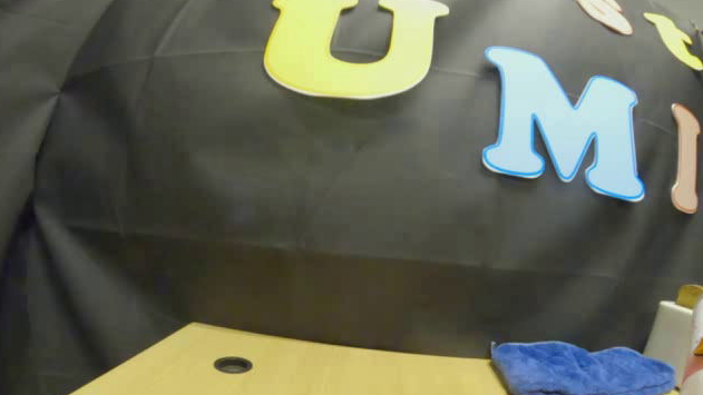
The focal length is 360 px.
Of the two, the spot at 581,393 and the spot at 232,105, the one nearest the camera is the spot at 581,393.
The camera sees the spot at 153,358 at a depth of 404 millimetres.
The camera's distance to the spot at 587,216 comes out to 571 millimetres.
